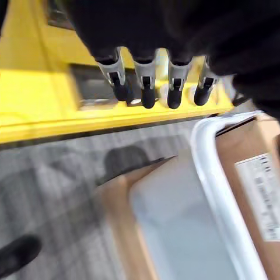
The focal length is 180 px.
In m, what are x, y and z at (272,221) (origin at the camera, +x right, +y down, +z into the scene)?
(0.174, 0.107, 0.222)

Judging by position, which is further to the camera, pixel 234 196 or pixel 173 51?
pixel 234 196

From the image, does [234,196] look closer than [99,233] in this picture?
Yes

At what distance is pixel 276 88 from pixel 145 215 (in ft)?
1.42

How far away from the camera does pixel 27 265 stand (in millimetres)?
493

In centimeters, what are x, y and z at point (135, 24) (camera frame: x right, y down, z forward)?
(-0.1, -4.0, 6.7)

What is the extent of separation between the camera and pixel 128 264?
0.57m

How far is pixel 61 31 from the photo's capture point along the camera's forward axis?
1.920 feet

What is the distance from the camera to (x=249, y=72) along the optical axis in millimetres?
72

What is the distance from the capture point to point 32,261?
0.50 m

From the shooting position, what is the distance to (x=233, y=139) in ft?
0.82

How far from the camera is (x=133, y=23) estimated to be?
6.7 centimetres

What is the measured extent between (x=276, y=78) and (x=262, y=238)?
248mm

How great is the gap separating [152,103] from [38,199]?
1.742ft

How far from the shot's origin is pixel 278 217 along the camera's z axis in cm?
21.7

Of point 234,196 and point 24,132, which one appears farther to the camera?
point 24,132

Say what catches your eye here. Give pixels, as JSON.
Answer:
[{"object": "white label", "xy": [267, 195]}]

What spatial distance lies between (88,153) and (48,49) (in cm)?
33.3
